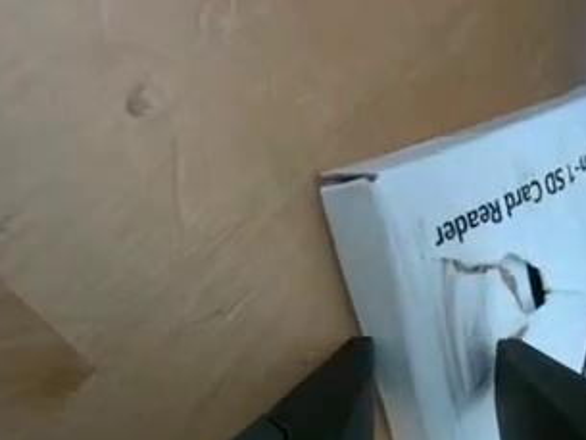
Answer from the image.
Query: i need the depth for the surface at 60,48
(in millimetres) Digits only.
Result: 82
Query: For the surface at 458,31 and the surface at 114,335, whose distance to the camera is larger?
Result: surface at 458,31
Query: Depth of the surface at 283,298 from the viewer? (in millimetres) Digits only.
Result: 98
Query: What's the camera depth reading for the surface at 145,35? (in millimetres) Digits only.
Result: 87
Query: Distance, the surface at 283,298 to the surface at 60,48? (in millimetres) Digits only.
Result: 46
